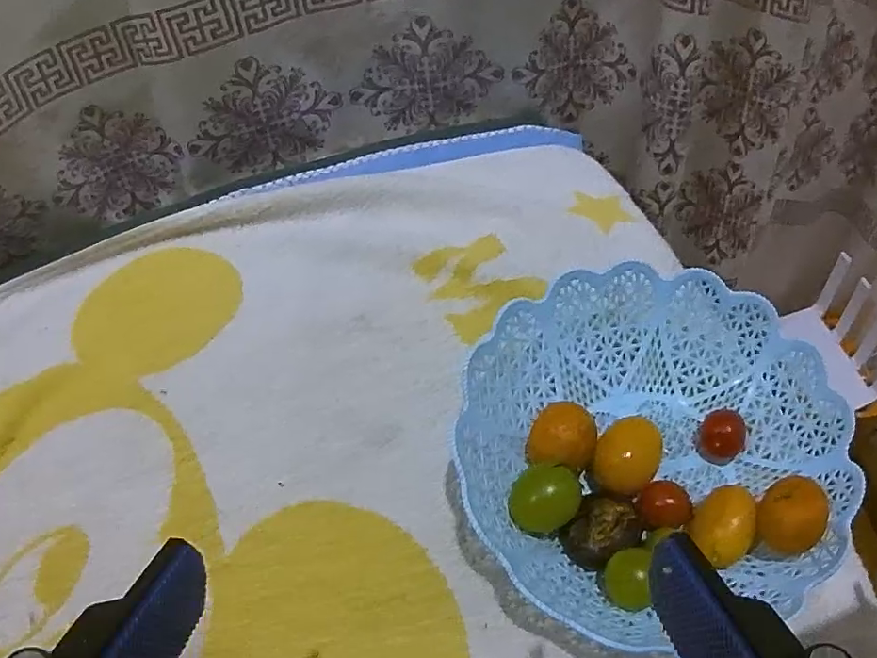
If the green tomato near (544, 499) and the glossy red tomato near (722, 431) swapped places, on which side of the glossy red tomato near (722, 431) would the green tomato near (544, 499) then be in the image, left or right? Right
Which way would a fan aimed from the green tomato near (544, 499) at the glossy red tomato near (722, 431) push the air, right or left as seen by the camera? Right
